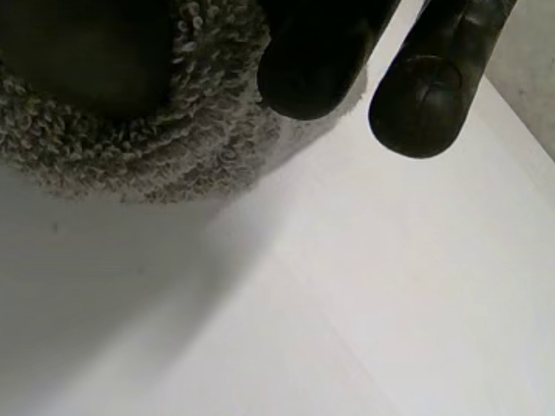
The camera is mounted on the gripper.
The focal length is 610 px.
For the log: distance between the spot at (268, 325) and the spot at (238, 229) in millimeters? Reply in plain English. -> Approximately 32 millimeters.
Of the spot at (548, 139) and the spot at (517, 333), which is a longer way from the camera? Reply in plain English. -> The farther one is the spot at (548, 139).
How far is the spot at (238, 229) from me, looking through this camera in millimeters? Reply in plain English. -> 196 millimeters.
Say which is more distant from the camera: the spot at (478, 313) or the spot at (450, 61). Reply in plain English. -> The spot at (478, 313), it's more distant.
